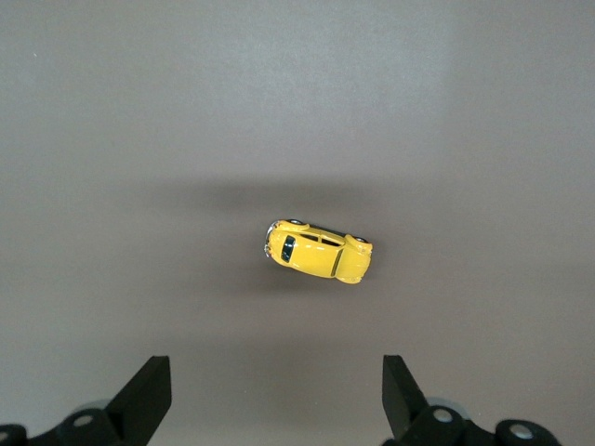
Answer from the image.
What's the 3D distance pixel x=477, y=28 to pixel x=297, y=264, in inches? 10.7in.
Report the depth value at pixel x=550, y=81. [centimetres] 33.7cm.
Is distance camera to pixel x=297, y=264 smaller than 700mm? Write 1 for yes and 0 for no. 1
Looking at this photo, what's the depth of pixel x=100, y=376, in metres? 0.422m.
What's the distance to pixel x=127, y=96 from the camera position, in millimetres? 339mm.
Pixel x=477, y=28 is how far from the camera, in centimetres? 32.5cm.
